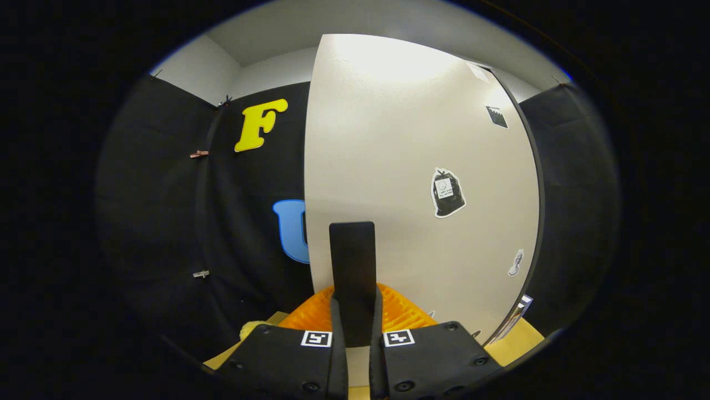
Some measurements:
### Check whether the distance from the camera to point (270,244) is below 100cm.
1. No
2. Yes
2.

### How far back from the lens is point (243,318)?
1. 61.7cm
2. 41.3cm
1.

### What is the distance between the camera and point (226,296)?
1. 41.9cm
2. 63.2cm
2.

### how far is point (226,296) from point (279,142) in real life
1. 53.3cm
2. 93.0cm
2.

### In three-dimensional space, how far apart are point (229,263) and point (229,160)?
1. 58.0cm
2. 93.1cm
1.

